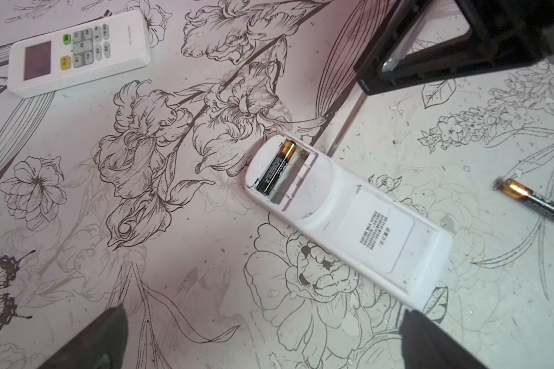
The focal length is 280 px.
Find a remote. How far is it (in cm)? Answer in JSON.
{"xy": [347, 220], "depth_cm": 19.7}
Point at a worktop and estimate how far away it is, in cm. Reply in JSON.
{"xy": [180, 334], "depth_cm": 19.8}
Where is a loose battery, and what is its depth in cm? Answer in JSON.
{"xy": [535, 201], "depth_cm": 19.8}
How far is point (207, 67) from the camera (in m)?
0.27
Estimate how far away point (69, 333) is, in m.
0.20
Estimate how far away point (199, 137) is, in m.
0.24
